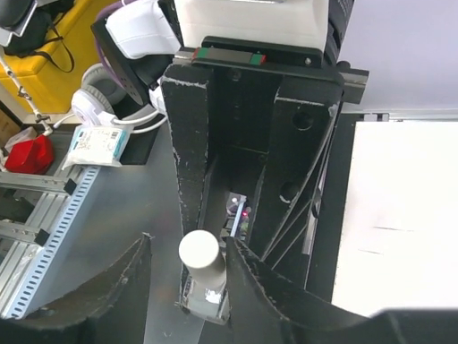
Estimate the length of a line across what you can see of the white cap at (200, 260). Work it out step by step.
Physical span ≈ 1.3 cm
Edge pixels: (188, 267), (219, 252)
Span in the image = √((219 − 188)² + (267 − 252)²) = 34 px
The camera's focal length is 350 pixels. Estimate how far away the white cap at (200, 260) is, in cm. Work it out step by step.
Distance from the camera = focal length × physical span / span in the image = 350 × 1.3 / 34 = 13.4 cm
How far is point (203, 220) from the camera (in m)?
0.171
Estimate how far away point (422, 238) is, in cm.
47.4
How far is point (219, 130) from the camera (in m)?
0.163
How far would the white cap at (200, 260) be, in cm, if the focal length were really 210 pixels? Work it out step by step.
Distance from the camera = focal length × physical span / span in the image = 210 × 1.3 / 34 = 8.0 cm
